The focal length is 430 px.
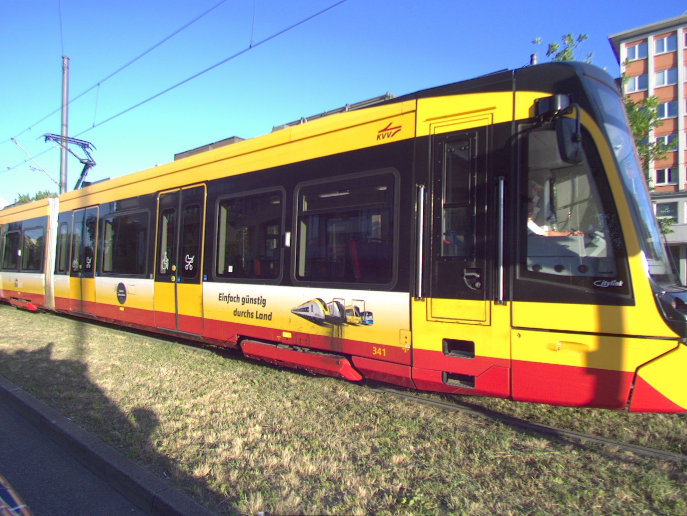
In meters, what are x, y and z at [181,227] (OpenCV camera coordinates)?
(-2.71, -0.50, 7.05)

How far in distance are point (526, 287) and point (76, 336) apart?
7.98 metres

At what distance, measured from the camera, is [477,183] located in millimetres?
4037

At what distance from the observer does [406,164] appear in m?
4.23

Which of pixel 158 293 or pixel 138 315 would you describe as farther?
pixel 138 315

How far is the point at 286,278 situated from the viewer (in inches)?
211

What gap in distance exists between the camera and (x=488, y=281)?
3.95 meters

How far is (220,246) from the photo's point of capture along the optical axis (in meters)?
6.41

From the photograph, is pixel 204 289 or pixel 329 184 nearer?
pixel 329 184

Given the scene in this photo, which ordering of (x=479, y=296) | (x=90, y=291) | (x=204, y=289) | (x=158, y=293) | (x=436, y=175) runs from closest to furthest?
(x=479, y=296), (x=436, y=175), (x=204, y=289), (x=158, y=293), (x=90, y=291)

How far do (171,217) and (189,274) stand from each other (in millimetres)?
1611

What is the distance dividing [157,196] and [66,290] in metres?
4.56

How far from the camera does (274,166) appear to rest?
5.71 metres

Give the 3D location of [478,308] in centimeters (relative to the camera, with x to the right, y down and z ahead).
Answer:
(123, 44, 397)

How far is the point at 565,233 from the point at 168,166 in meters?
6.23

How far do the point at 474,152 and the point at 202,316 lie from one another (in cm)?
456

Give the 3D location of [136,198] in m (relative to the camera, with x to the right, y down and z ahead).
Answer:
(-4.03, -1.14, 8.15)

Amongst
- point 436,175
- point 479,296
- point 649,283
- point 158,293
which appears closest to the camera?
point 649,283

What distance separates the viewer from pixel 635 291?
3.43 m

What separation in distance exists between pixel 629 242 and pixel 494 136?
155 cm

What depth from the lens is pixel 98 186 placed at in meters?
9.17

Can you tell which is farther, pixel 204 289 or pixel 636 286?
pixel 204 289

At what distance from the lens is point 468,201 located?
4.07 m
